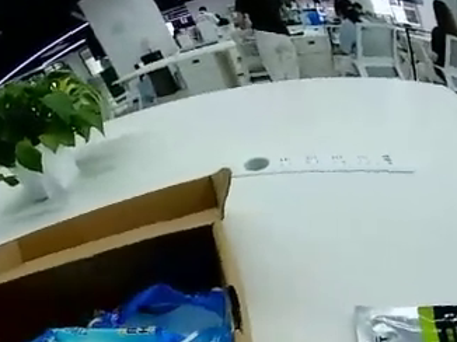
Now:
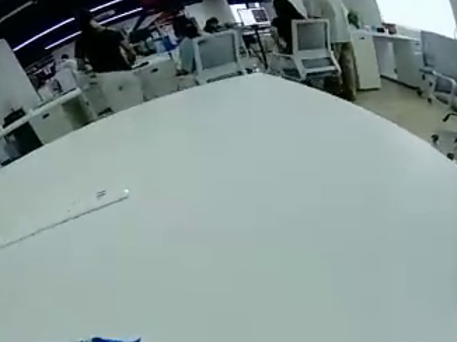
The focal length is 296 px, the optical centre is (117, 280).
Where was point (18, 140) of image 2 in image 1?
[153, 82]
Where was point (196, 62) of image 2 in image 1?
[357, 47]
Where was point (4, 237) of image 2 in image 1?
[279, 163]
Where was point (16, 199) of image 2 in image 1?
[258, 128]
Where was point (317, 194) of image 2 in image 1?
out of view
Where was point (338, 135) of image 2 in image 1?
out of view
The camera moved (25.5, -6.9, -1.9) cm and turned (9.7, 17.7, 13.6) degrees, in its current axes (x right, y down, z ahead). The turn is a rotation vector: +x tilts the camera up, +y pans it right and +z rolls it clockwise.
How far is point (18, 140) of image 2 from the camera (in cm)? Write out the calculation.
In image 1: (153, 82)
Lens distortion: too large to triangulate
Depth by eye ≈ 400.0 cm
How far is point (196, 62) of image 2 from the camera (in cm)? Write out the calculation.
In image 1: (357, 47)
Lens distortion: too large to triangulate
Depth by eye ≈ 170.9 cm
